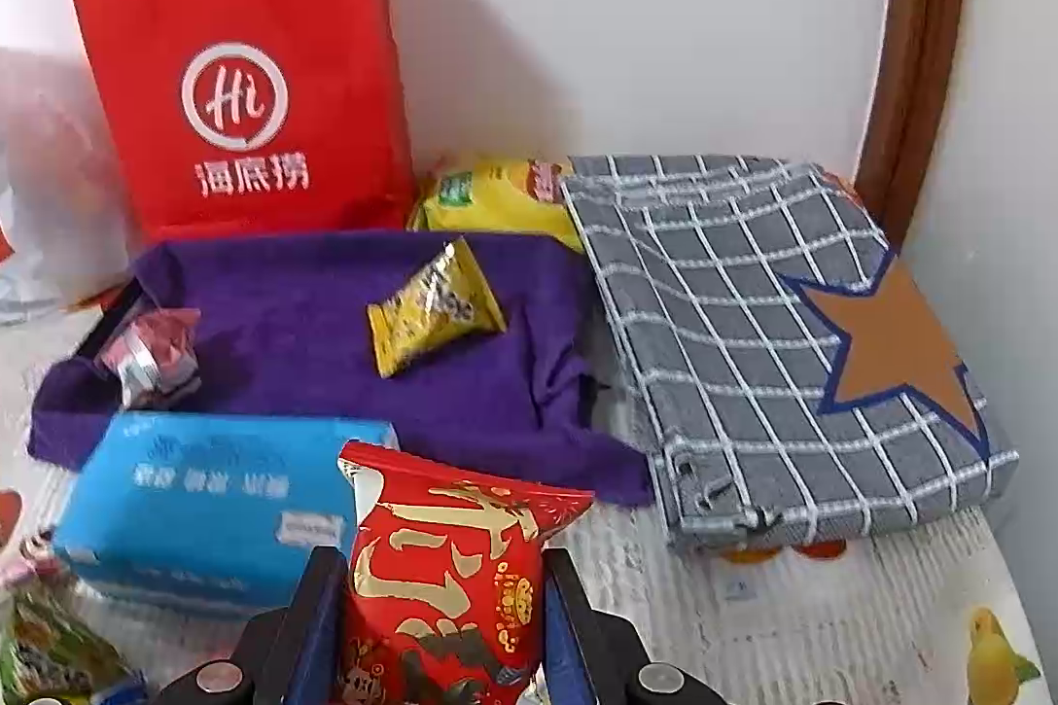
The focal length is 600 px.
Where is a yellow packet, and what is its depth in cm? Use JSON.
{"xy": [434, 320], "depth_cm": 35.8}
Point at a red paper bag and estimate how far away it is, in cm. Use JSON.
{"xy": [252, 79], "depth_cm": 35.8}
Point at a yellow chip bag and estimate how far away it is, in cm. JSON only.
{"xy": [496, 196], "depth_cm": 45.0}
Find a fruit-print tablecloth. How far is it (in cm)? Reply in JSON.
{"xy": [865, 674], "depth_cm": 21.2}
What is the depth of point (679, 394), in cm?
28.8
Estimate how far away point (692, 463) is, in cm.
26.1
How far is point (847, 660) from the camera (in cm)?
22.0
